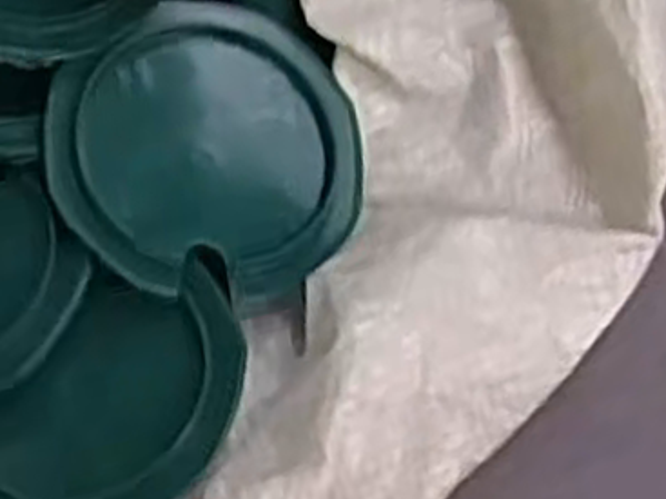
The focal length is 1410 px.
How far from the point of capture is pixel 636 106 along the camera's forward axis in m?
0.33

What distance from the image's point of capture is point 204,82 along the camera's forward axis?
0.34 m

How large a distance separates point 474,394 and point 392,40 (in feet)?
0.30

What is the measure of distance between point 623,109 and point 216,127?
0.307 feet

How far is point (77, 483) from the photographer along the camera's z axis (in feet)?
1.00

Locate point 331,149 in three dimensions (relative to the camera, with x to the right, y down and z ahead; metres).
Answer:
(-0.001, -0.024, 0.345)

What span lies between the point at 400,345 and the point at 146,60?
0.09 m

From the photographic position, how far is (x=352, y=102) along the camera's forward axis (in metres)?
0.35

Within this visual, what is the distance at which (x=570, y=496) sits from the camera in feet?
1.11

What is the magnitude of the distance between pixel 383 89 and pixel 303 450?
4.15 inches

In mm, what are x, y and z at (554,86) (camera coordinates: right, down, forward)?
(53, -40, 353)

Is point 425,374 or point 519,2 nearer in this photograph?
point 425,374

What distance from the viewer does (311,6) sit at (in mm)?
354

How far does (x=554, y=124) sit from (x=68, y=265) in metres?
0.12

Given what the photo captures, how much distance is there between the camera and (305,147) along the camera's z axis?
0.34 m

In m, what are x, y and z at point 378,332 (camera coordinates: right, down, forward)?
(0.010, 0.018, 0.311)

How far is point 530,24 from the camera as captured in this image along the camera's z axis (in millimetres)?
357

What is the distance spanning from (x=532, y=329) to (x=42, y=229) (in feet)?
0.37

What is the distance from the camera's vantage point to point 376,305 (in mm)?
315
